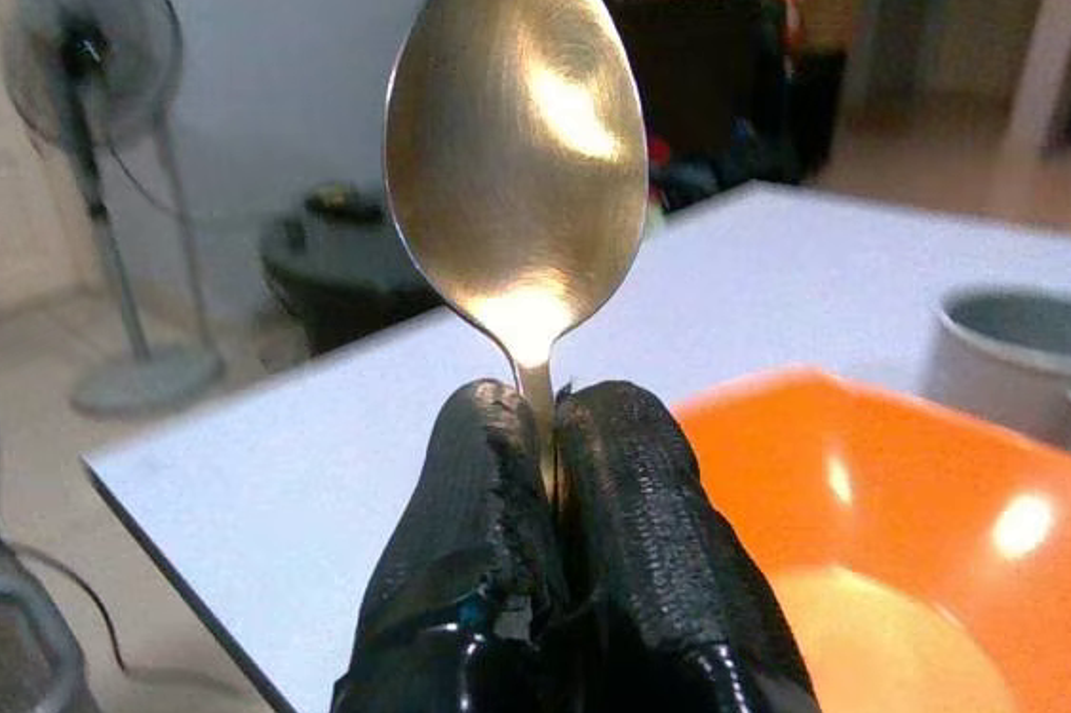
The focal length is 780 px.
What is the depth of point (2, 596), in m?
0.684
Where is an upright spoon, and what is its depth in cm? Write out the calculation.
Position in the image: (520, 113)
Endpoints: (385, 180), (647, 180)
Apparent size = 647 - 385 = 262 px
Actual size: about 4.1 cm
Distance from the camera = focal length * actual size / apparent size = 780 * 4.1 / 262 = 12.2 cm
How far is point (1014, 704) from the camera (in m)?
0.235
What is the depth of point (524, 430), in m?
0.087
